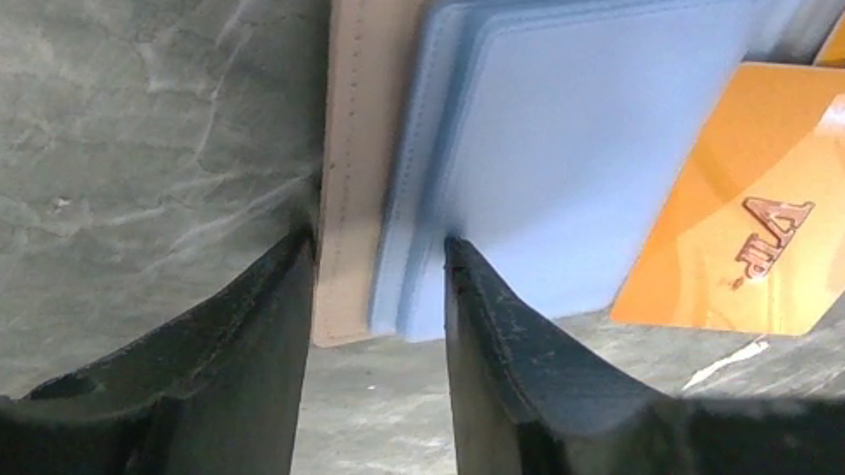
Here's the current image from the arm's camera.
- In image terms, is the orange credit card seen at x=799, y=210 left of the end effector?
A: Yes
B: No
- B: No
